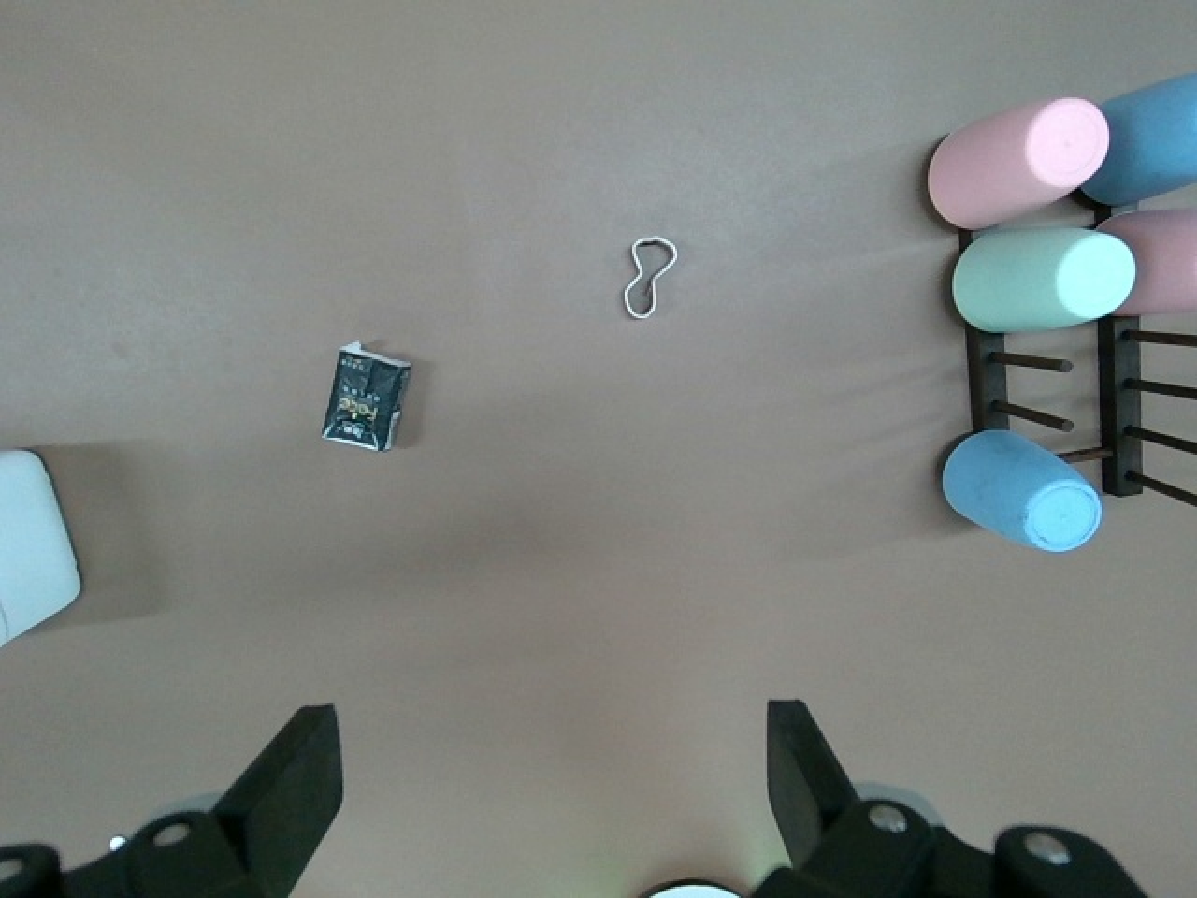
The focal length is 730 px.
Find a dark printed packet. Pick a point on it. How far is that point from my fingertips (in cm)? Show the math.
Where the fingertips would meet: pixel (555, 715), depth ≈ 16.4 cm
Dark printed packet: pixel (363, 412), depth ≈ 58.3 cm
Ahead = object depth - fingertip depth = 58.3 - 16.4 = 41.9 cm
Right of the fingertips ≈ -18.2 cm
Down from the fingertips ≈ -9.2 cm
Distance = √(ahead² + right² + down²) = √(41.9² + (-18.2)² + (-9.2)²) = 46.6 cm
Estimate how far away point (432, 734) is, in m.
0.669
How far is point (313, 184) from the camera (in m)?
0.564
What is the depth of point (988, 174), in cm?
49.0
